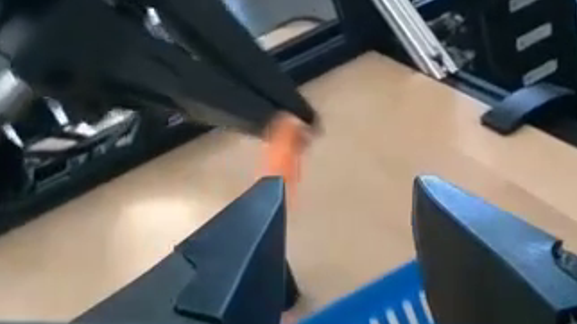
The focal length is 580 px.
[request] Is the point at [432, 40] or is the point at [499, 124] the farther one from the camera?
[reply] the point at [432, 40]
[request] What's the z-distance of the point at [328, 260] from the camera? (in cm)
[reply] 32.6cm
[request] Is the point at [235, 185] less than 20cm from the camera? Return a boolean.
[reply] false
